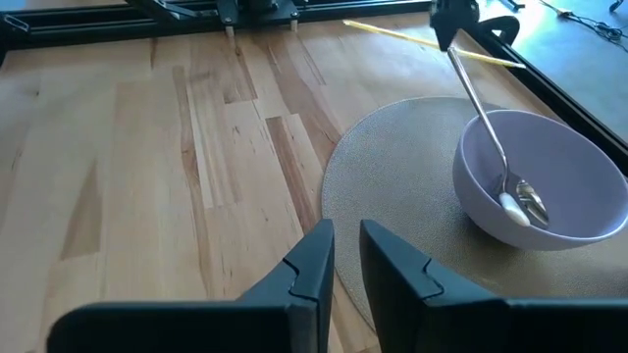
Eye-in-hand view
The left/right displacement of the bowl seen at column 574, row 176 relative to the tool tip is 25 cm right.
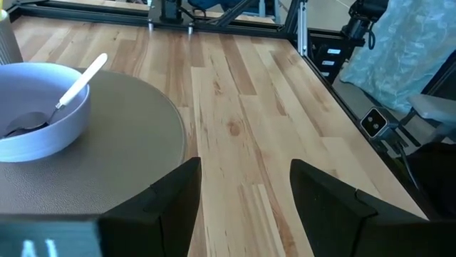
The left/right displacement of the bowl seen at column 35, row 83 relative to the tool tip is 29 cm left.
